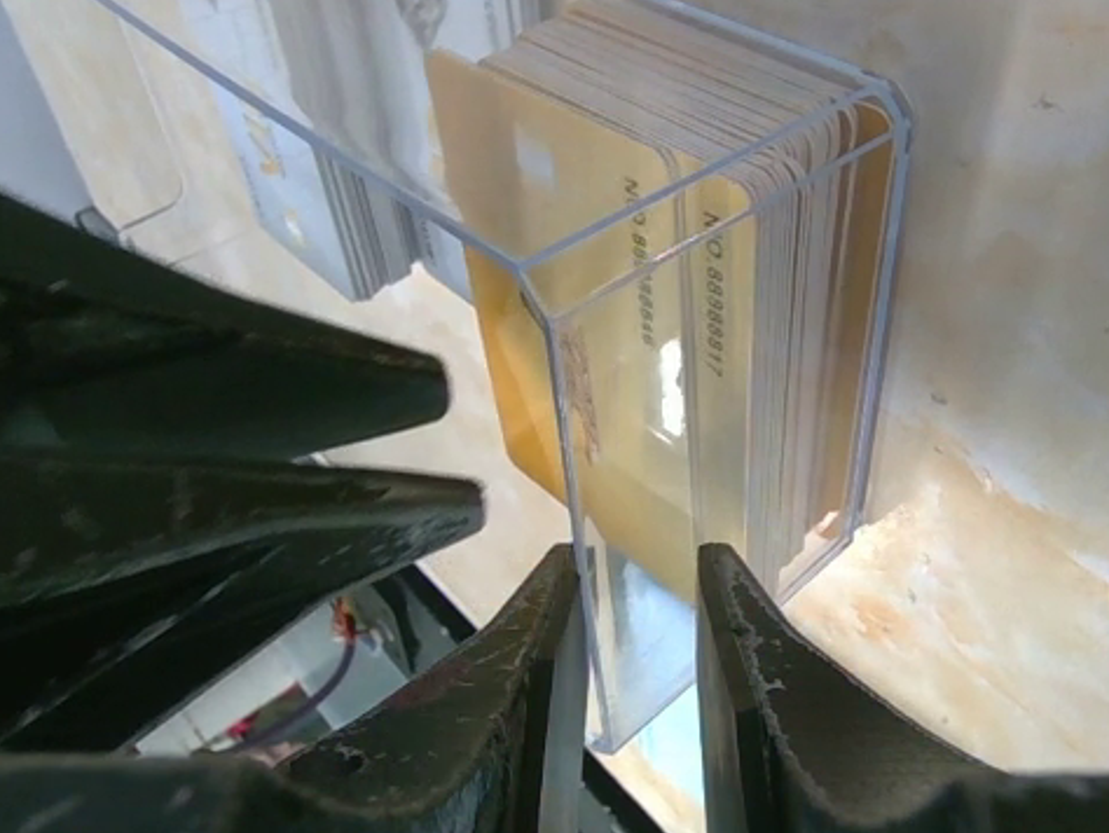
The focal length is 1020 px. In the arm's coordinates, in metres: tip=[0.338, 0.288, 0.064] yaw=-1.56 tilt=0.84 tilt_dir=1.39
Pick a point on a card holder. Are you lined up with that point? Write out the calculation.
Card holder: at (494, 132)
Going straight down, the gripper lands at: (752, 487)
Offset right in the image ≈ -0.042 m
Offset up in the image ≈ 0.048 m
Image right, in the arm's axes = (cos(yaw), sin(yaw)) = (cos(-1.56), sin(-1.56)) = (0.011, -1.000)
Image up, in the arm's axes = (-sin(yaw), cos(yaw)) = (1.000, 0.011)
Move = offset right × image right + offset up × image up = -0.042 × (0.011, -1.000) + 0.048 × (1.000, 0.011) = (0.048, 0.043) m
Target = tip + move = (0.338, 0.288) + (0.048, 0.043) = (0.386, 0.331) m
Length of the move = √(0.048² + 0.043²) = 0.064 m
Lined up (within 0.02 m)? 0.064 ≥ 0.02, so no
